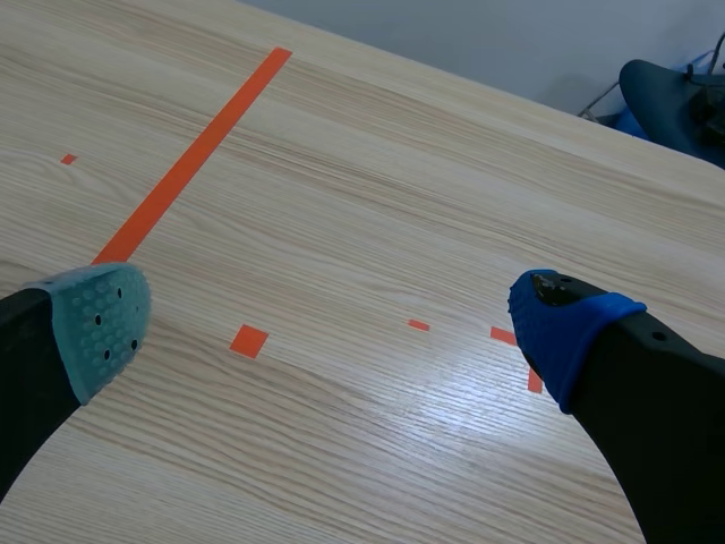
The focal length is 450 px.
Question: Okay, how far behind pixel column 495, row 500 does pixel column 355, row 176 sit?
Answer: About 12.4cm

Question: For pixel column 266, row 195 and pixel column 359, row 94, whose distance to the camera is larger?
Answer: Pixel column 359, row 94

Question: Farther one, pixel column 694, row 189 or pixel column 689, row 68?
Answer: Pixel column 689, row 68

